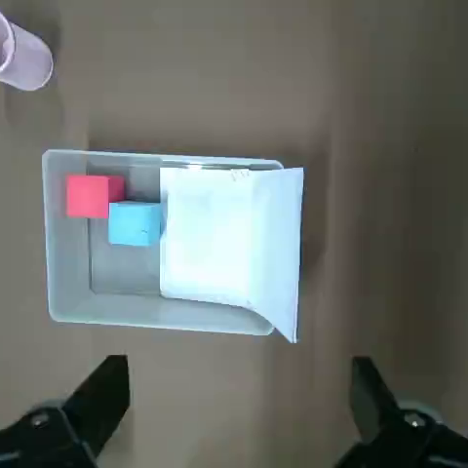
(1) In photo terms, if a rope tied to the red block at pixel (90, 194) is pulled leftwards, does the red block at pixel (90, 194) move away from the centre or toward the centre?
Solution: Away from the centre.
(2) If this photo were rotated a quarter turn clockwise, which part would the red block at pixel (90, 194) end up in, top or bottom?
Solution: Top.
